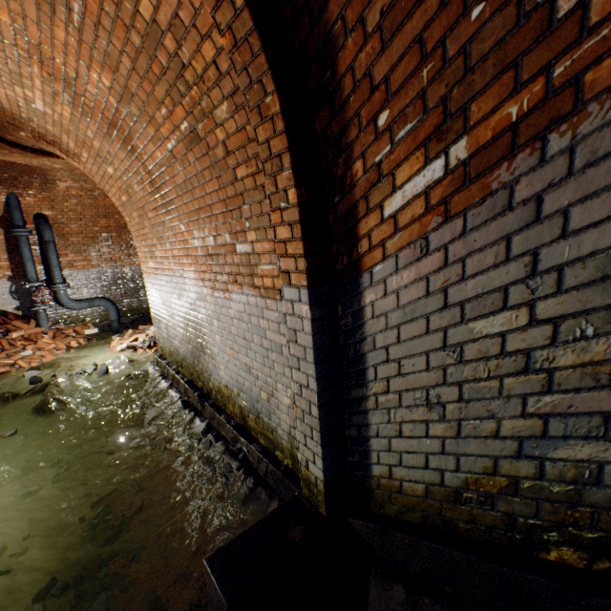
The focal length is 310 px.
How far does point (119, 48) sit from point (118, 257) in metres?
8.72

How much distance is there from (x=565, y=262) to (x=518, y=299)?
18cm

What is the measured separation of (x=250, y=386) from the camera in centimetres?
310

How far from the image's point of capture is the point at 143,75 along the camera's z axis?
2338 mm

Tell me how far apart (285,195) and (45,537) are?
4091 mm

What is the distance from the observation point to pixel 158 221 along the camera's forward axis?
4184mm

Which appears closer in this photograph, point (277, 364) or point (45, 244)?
point (277, 364)

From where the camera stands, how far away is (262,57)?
141 cm

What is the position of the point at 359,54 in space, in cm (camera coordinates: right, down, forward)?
(23, -109, 133)

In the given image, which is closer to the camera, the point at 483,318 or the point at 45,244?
the point at 483,318

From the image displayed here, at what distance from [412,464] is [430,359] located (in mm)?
643

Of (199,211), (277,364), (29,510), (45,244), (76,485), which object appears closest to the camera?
(277,364)

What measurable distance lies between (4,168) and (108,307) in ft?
13.3

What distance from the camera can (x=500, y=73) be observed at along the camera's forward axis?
3.34ft

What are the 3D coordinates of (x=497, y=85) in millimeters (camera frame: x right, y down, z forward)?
(650, -744, 1032)

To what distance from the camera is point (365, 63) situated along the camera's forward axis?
1.33m

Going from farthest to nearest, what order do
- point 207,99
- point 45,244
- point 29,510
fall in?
point 45,244 → point 29,510 → point 207,99

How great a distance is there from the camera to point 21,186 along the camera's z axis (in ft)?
23.8

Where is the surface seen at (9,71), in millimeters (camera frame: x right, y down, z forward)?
(-3114, -2462, 3209)

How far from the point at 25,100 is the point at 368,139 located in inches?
186

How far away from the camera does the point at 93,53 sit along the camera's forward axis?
8.05 ft

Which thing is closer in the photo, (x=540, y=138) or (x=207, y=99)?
(x=540, y=138)

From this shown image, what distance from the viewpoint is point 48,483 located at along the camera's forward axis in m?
3.79
